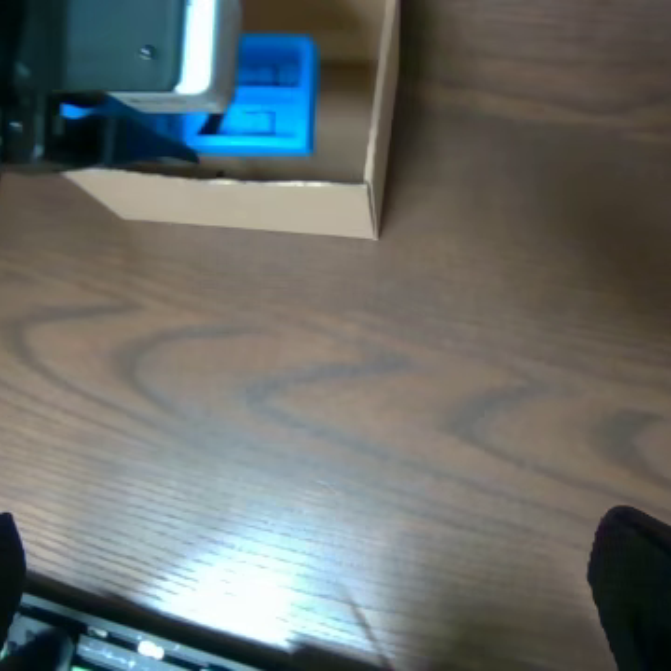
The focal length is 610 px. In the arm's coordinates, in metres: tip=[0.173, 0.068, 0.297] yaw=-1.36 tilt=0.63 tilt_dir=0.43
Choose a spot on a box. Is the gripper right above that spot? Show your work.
Box: at (315, 194)
Where the gripper would land: (378, 471)
Offset right in the image ≈ -0.028 m
Offset up in the image ≈ 0.158 m
Image right, in the arm's axes = (cos(yaw), sin(yaw)) = (cos(-1.36), sin(-1.36)) = (0.209, -0.978)
Image up, in the arm's axes = (-sin(yaw), cos(yaw)) = (0.978, 0.209)
Move = offset right × image right + offset up × image up = -0.028 × (0.209, -0.978) + 0.158 × (0.978, 0.209) = (0.149, 0.060) m
Goal = tip + move = (0.173, 0.068) + (0.149, 0.060) = (0.322, 0.128) m
Distance to move = √(0.149² + 0.060²) = 0.161 m
Lined up (within 0.02 m)? 0.161 ≥ 0.02, so no
